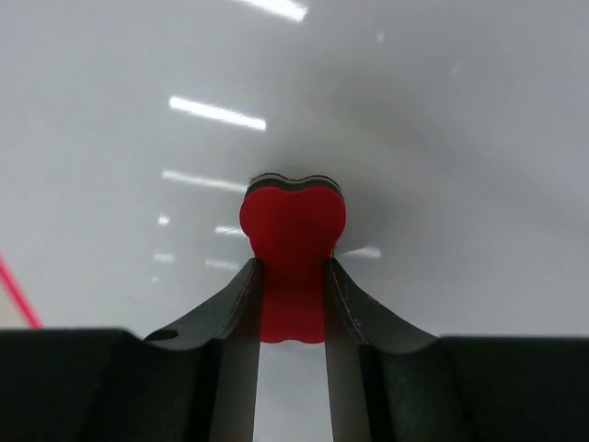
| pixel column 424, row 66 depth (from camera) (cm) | 13 |
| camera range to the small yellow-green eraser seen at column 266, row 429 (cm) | Not in frame |
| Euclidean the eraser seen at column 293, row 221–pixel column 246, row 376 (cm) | 6 |
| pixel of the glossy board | column 442, row 138 |
